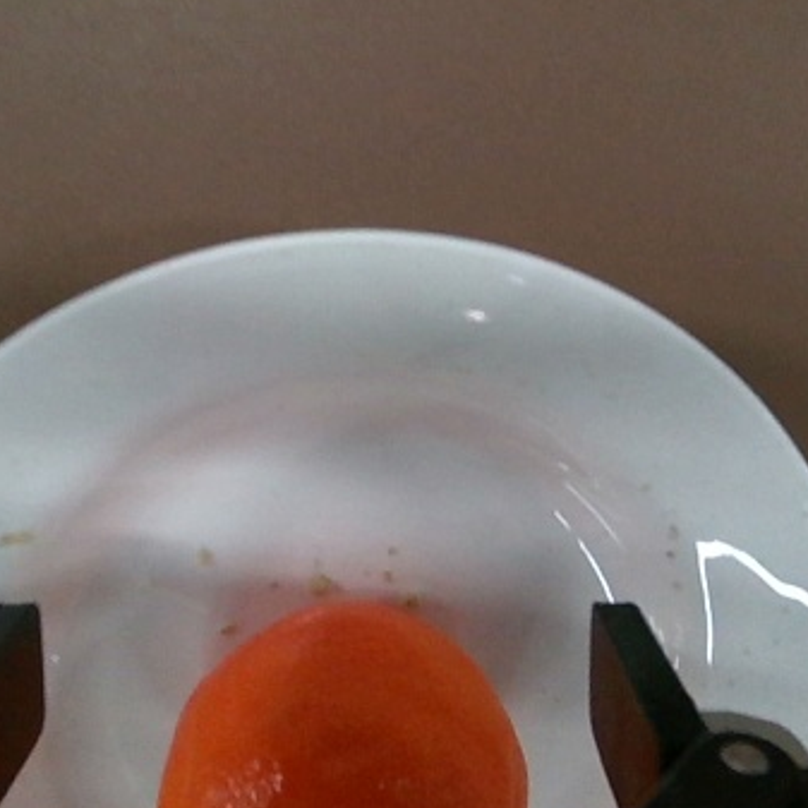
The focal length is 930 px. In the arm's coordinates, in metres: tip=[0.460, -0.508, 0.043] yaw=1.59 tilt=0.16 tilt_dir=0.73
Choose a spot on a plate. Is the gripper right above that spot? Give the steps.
Plate: at (447, 427)
Going straight down, the gripper lands at: (309, 500)
Error right in the picture ≈ 0.031 m
Error up in the picture ≈ 0.017 m
Picture right, in the arm's axes = (cos(yaw), sin(yaw)) = (cos(1.59), sin(1.59)) = (-0.019, 1.000)
Picture up, in the arm's axes = (-sin(yaw), cos(yaw)) = (-1.000, -0.019)
Move = error right × picture right + error up × picture up = 0.031 × (-0.019, 1.000) + 0.017 × (-1.000, -0.019) = (-0.018, 0.031) m
Target = tip + move = (0.460, -0.508) + (-0.018, 0.031) = (0.442, -0.477) m
Distance to move = √((-0.018)² + 0.031²) = 0.036 m
Lined up (within 0.02 m)? 0.036 ≥ 0.02, so no
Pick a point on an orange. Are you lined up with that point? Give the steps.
Orange: at (351, 722)
Going straight down, the gripper lands at: (309, 500)
Error right in the picture ≈ 0.005 m
Error up in the picture ≈ -0.014 m
Picture right, in the arm's axes = (cos(yaw), sin(yaw)) = (cos(1.59), sin(1.59)) = (-0.019, 1.000)
Picture up, in the arm's axes = (-sin(yaw), cos(yaw)) = (-1.000, -0.019)
Move = error right × picture right + error up × picture up = 0.005 × (-0.019, 1.000) + (-0.014) × (-1.000, -0.019) = (0.014, 0.005) m
Target = tip + move = (0.460, -0.508) + (0.014, 0.005) = (0.474, -0.503) m
Distance to move = √(0.014² + 0.005²) = 0.015 m
Lined up (within 0.02 m)? 0.015 < 0.02, so yes
